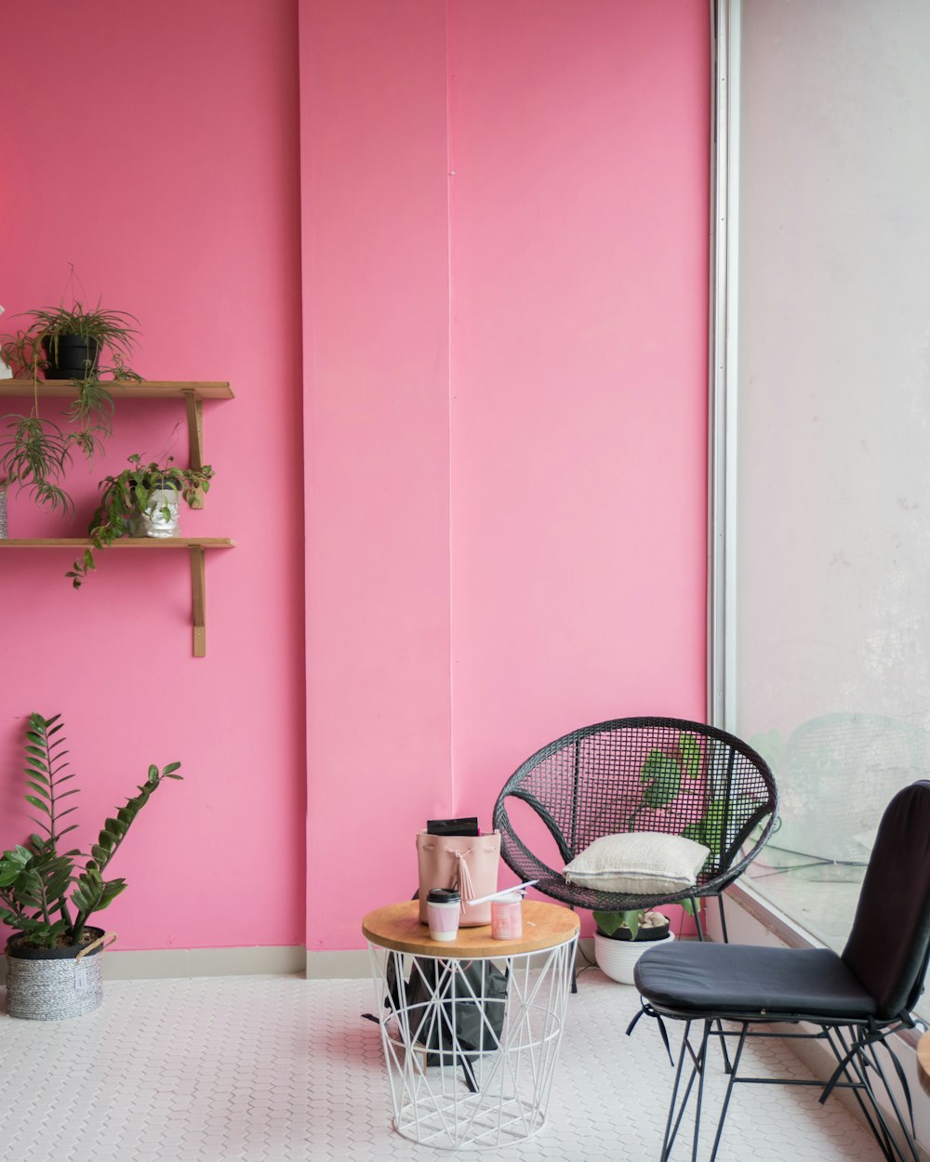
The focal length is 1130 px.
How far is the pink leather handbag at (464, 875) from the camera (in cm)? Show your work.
Endpoints: (460, 835), (461, 928)
Real size ≈ 20.3 cm
Size in pixels = √((461 − 460)² + (928 − 835)²) = 93 px
Distance = focal length × real size / size in pixels = 1130 × 20.3 / 93 = 246.7 cm
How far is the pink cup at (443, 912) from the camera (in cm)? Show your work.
Endpoints: (443, 888), (443, 942)
Real size ≈ 11.2 cm
Size in pixels = 942 − 888 = 54 px
Distance = focal length × real size / size in pixels = 1130 × 11.2 / 54 = 234.4 cm
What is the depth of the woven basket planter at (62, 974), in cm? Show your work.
Endpoints: (5, 974), (103, 974)
Real size ≈ 28.0 cm
Size in pixels = 103 − 5 = 98 px
Distance = focal length × real size / size in pixels = 1130 × 28.0 / 98 = 322.9 cm
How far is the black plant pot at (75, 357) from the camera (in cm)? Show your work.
Endpoints: (43, 349), (100, 349)
Real size ≈ 17.2 cm
Size in pixels = 100 − 43 = 57 px
Distance = focal length × real size / size in pixels = 1130 × 17.2 / 57 = 341.0 cm
